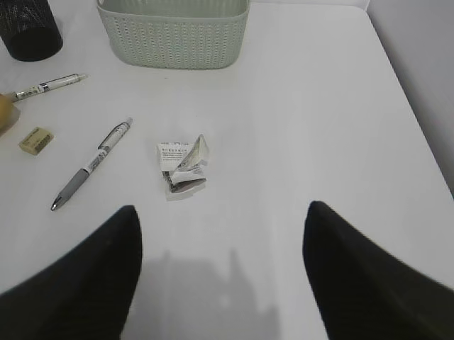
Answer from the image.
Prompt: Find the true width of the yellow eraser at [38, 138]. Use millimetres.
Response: I'd put it at 23 mm.

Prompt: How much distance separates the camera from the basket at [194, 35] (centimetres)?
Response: It's about 46.9 cm away.

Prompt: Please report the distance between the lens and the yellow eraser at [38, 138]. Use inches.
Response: Somewhere near 16.5 in.

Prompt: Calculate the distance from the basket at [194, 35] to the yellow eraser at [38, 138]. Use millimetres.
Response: approx 235 mm

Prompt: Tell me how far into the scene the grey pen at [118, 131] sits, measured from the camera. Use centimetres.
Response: It's about 43.5 cm away.

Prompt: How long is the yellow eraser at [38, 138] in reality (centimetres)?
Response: Estimated 3.4 cm.

